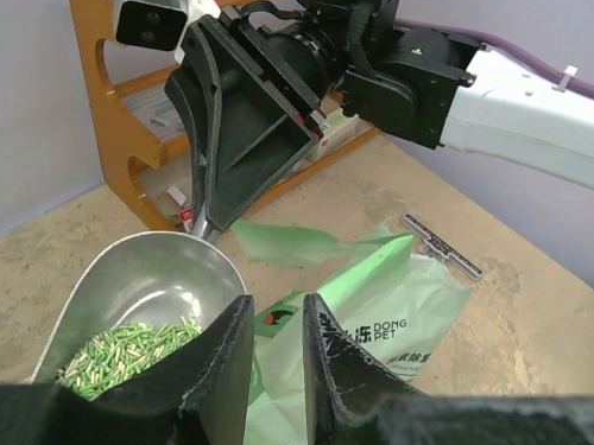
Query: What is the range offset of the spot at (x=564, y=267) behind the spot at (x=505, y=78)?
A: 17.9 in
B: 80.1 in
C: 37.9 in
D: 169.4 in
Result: A
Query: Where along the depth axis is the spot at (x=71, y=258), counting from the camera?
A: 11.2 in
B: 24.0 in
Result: B
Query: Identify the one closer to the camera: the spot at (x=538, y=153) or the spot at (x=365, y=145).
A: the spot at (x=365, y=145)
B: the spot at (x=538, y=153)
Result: B
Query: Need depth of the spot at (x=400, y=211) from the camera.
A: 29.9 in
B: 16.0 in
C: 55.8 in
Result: A
